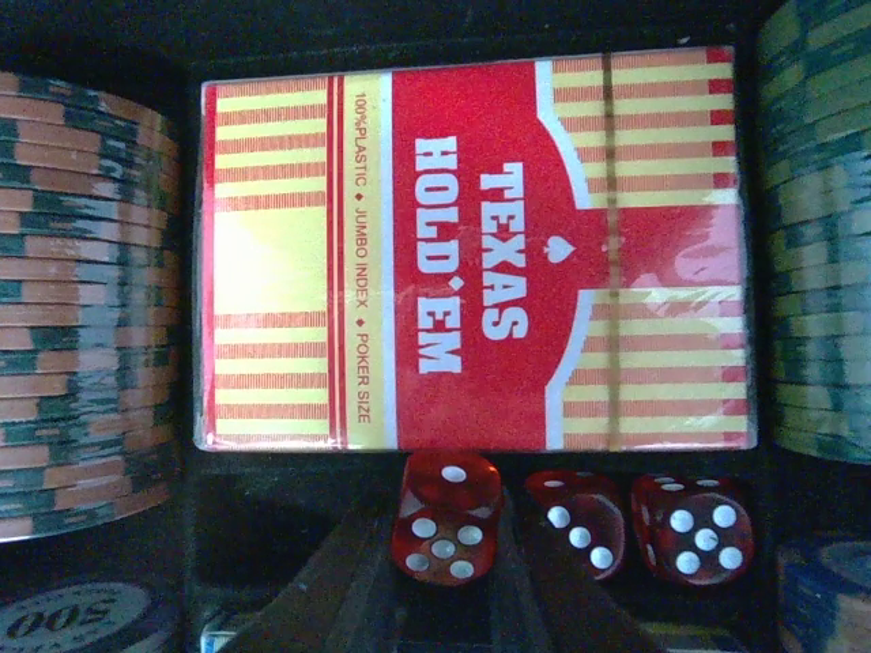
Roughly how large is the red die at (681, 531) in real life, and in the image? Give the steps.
Actual size ≈ 1.8 cm
Edge pixels: (636, 531), (751, 531)
Apparent size = 751 - 636 = 115 px
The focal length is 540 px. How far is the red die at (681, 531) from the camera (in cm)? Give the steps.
Distance from the camera = focal length · actual size / apparent size = 540 · 1.8 / 115 = 8.5 cm
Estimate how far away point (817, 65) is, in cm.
7.6
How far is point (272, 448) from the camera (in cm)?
9.1
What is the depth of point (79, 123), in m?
0.082
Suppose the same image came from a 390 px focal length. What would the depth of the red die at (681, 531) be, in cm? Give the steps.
Distance from the camera = focal length · actual size / apparent size = 390 · 1.8 / 115 = 6.1 cm
